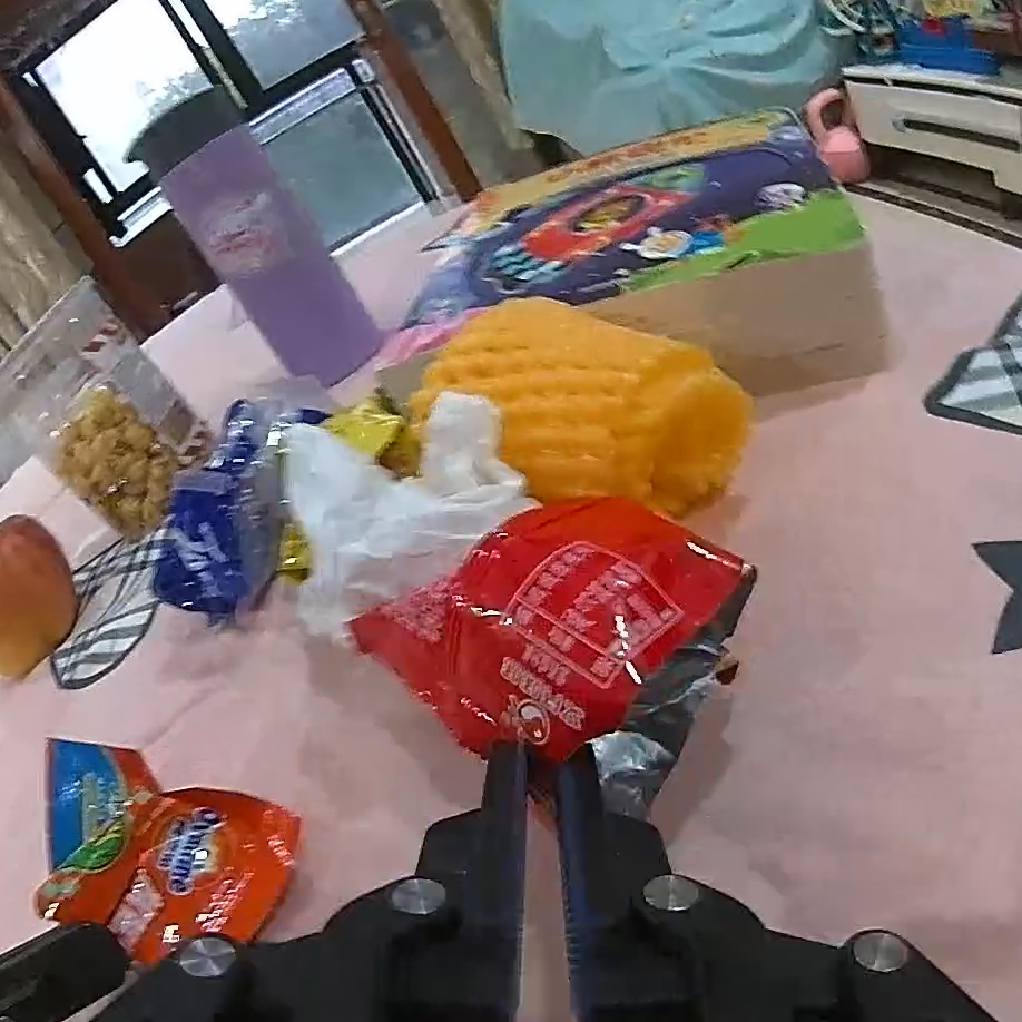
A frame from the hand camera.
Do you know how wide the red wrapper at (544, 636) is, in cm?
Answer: 5.9 cm
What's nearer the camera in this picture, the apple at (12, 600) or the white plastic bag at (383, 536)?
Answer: the white plastic bag
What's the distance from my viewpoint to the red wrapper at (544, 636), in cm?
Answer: 11.6 cm
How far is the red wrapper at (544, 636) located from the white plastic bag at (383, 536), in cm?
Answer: 4.7 cm
